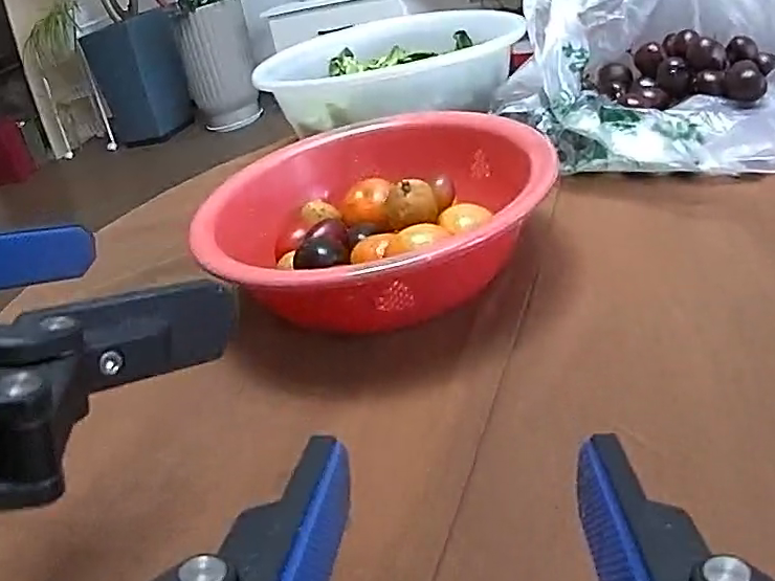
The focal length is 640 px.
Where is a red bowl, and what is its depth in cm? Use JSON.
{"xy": [502, 164], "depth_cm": 36.9}
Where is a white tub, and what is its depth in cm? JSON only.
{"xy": [461, 80], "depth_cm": 45.5}
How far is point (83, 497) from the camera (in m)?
0.24
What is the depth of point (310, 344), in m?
0.32
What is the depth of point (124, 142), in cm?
252.3
